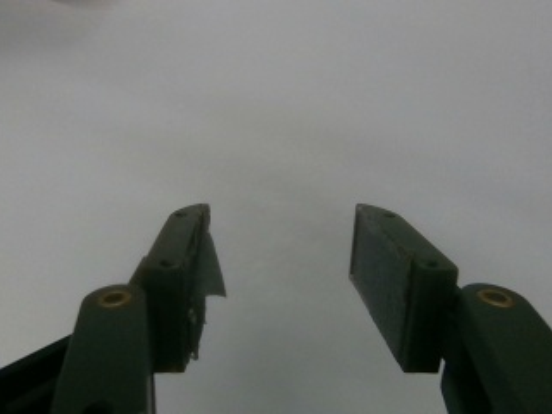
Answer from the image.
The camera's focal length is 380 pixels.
Q: is point (64, 42) more distant from the lens than point (216, 394)
Reply YES or NO.
A: YES.
Q: Which of point (169, 68) and point (337, 345) is the camera farther from?
A: Point (169, 68).
Q: Depth of point (257, 30) from the viewer? Roughly is fine.
A: 213 millimetres.
Q: Between point (216, 394) and point (337, 345), how far is it? Roughly is fine.
A: 52 millimetres.
